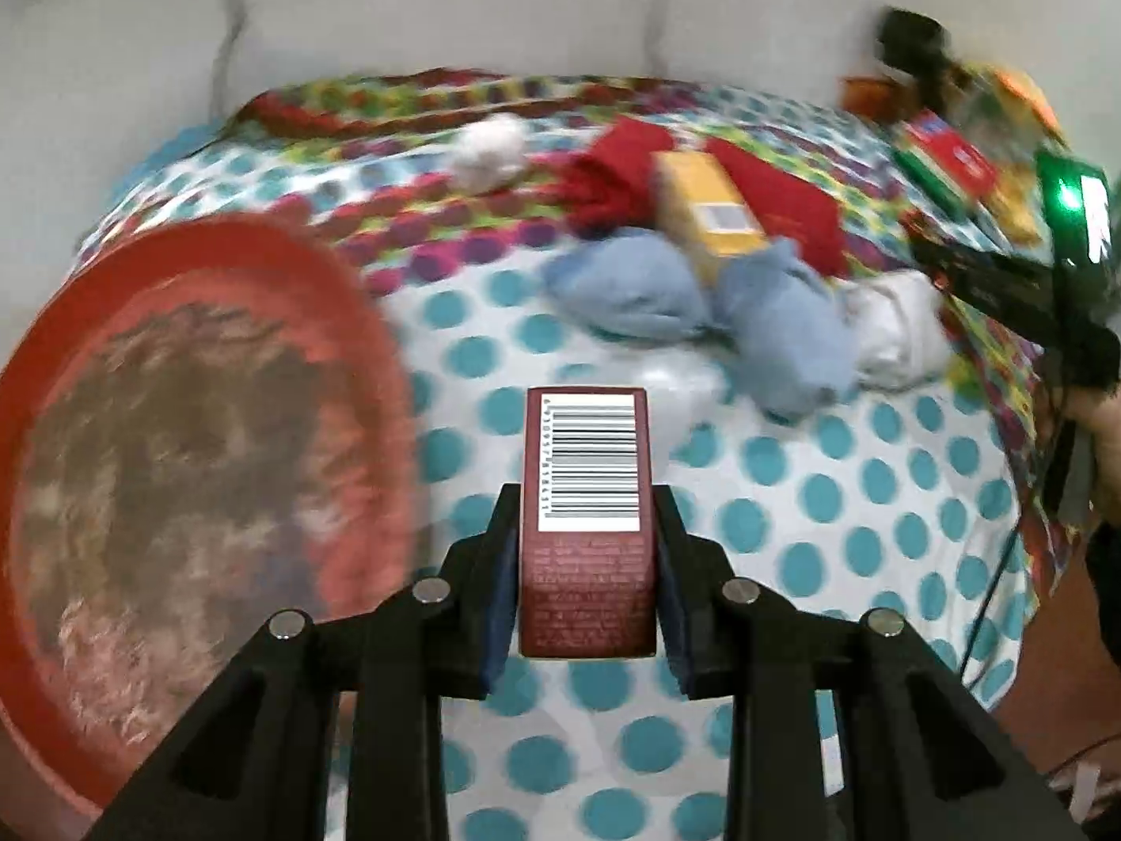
Can you estimate how far the dark red box at (587, 558) is from the yellow box at (712, 210)?
18.5 cm
the dark red box at (587, 558) how wide
2.9 cm
Camera-wise, the dotted bedsheet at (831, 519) or the yellow box at (712, 210), which is closer?
The dotted bedsheet
From the camera's point of view, is the red basin or the dark red box at (587, 558) farther away?
The red basin
